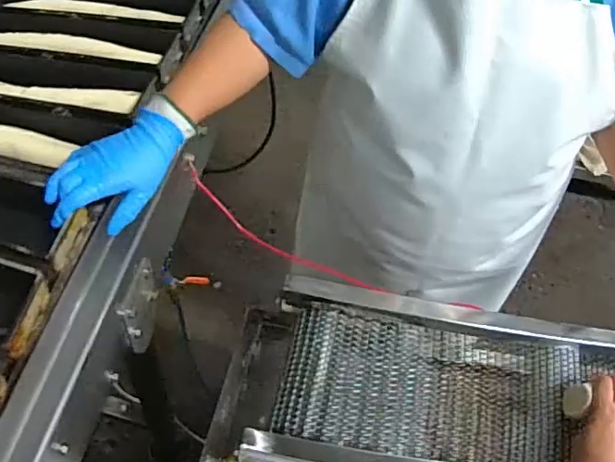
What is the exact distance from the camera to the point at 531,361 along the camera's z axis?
659 millimetres

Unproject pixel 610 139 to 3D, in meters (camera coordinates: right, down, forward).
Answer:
(0.389, -0.101, 0.645)

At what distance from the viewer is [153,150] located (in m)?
0.596

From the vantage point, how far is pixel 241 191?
66.43 inches

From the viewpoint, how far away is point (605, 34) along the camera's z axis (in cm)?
52.5

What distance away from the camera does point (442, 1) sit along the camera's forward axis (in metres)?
0.517

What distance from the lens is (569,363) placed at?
0.657m

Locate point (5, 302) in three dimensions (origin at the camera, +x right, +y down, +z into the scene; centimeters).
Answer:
(-33.3, 8.9, 57.2)

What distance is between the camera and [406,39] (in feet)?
1.826

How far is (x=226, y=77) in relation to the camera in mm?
617

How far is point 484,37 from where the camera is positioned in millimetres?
527
